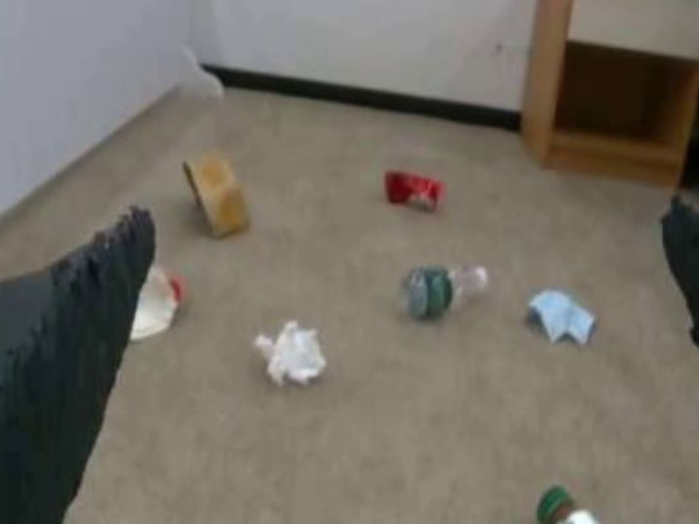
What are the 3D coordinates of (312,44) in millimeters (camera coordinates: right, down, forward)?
(-112, -518, 1970)

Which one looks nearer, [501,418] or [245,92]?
[501,418]

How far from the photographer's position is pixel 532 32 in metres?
1.93

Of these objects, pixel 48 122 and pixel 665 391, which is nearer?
pixel 665 391

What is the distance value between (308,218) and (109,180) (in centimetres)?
42.9

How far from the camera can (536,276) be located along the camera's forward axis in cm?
118.8

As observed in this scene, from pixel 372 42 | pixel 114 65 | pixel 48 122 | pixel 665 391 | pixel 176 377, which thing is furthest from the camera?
pixel 372 42

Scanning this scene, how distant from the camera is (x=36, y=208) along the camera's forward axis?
1.18 metres

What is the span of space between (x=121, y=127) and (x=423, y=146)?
0.80 metres

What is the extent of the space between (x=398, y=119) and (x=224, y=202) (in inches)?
35.43

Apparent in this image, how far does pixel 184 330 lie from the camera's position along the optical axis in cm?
92.1

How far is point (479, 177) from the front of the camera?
160.7cm

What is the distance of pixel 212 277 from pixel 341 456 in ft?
1.32

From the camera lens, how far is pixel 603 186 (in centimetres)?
167.0

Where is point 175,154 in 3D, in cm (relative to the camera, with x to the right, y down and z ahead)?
(-41.1, -19.3, 149.3)

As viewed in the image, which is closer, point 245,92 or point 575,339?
point 575,339

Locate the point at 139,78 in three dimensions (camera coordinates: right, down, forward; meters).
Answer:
(-0.535, -0.355, 1.603)

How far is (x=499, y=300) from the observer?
3.602ft

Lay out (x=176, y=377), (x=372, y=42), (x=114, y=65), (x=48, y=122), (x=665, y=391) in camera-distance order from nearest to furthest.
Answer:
(x=176, y=377), (x=665, y=391), (x=48, y=122), (x=114, y=65), (x=372, y=42)

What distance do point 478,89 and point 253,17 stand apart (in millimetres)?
734

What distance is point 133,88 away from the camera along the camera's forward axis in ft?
5.19

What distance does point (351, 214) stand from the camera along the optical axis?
1.32 meters

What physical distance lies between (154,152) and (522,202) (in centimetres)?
88.2
